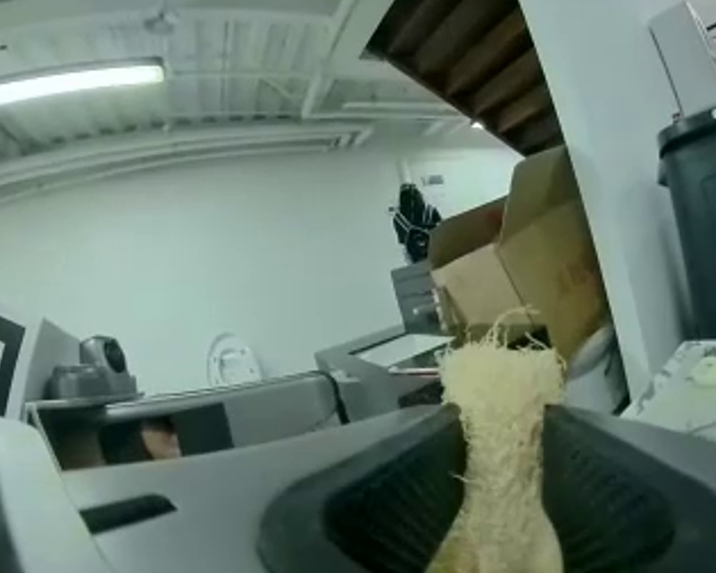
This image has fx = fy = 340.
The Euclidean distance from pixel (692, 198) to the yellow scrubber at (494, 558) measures 1009 millimetres.
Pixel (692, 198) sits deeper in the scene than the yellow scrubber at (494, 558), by 495 millimetres.
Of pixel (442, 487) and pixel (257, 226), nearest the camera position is pixel (442, 487).
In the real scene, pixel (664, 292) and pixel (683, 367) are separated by 609 millimetres, point to point.
